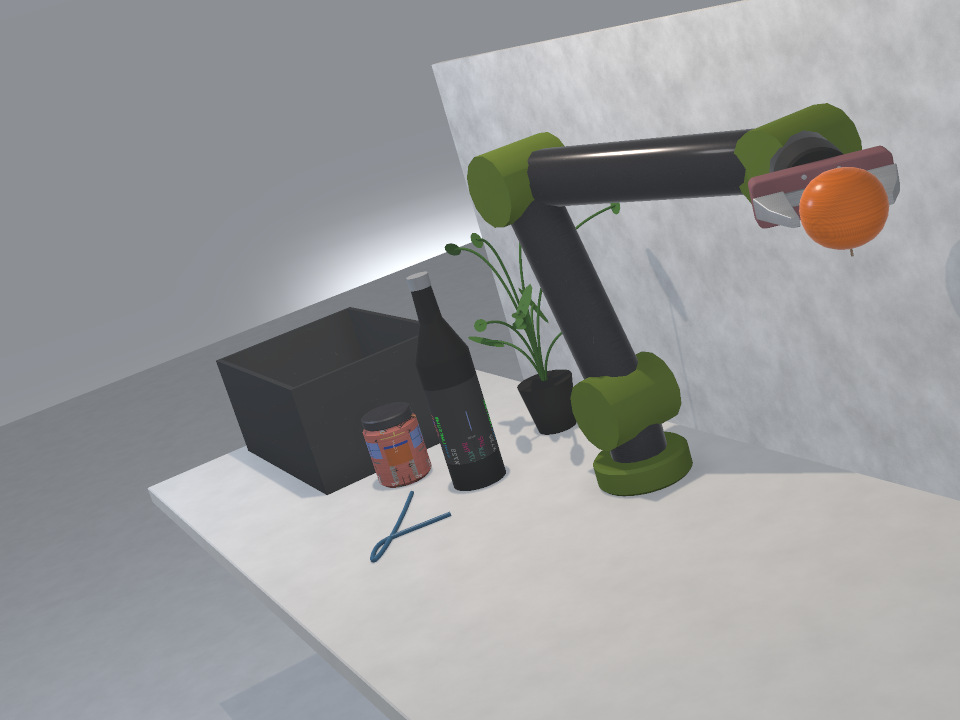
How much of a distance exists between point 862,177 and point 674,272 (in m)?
0.790

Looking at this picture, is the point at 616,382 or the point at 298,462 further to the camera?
the point at 298,462

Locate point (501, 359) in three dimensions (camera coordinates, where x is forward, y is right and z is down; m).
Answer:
(4.692, 0.078, -0.002)

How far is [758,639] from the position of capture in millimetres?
1199

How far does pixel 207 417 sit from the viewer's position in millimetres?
5108

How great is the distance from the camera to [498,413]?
6.716ft

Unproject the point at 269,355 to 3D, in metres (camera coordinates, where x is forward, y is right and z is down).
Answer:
(2.236, -0.365, -0.008)

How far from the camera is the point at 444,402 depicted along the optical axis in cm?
172.9

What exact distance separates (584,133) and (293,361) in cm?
65.5

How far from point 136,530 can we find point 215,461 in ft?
6.348

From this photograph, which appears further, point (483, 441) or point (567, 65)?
point (567, 65)

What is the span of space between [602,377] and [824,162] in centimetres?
42.4

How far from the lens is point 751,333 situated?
1.820 m

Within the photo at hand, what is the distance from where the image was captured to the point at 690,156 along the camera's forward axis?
4.731 ft

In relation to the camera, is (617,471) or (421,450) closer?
(617,471)

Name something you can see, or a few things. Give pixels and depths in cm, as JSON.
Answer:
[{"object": "jar", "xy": [396, 445], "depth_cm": 183.3}]

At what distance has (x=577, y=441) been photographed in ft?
5.994

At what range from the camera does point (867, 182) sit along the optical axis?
3.743ft
